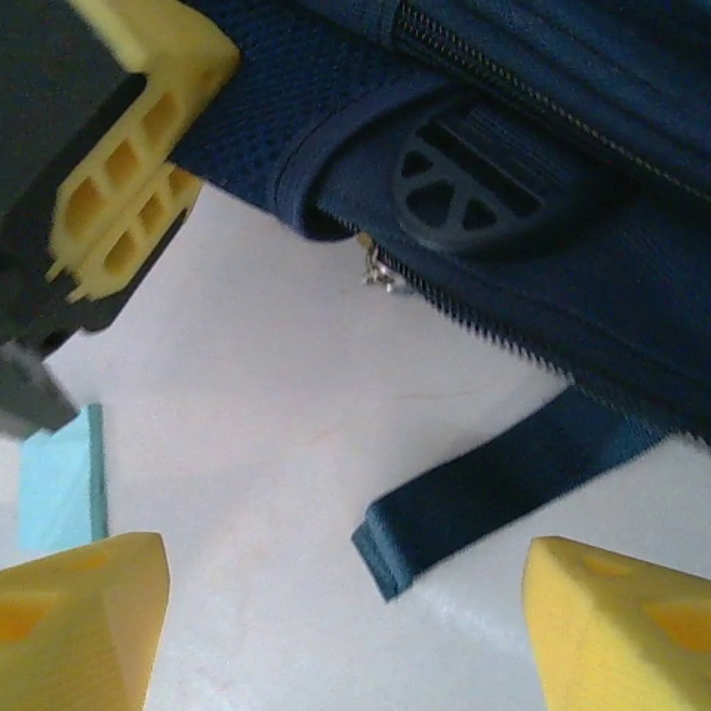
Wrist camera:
* **sideways offset of the zipper near (x=421, y=36) from fingertips:** 1.3 cm right
* **Aim at the zipper near (x=421, y=36) image vertical direction:** Up
* **the zipper near (x=421, y=36) camera depth:** 10.6 cm
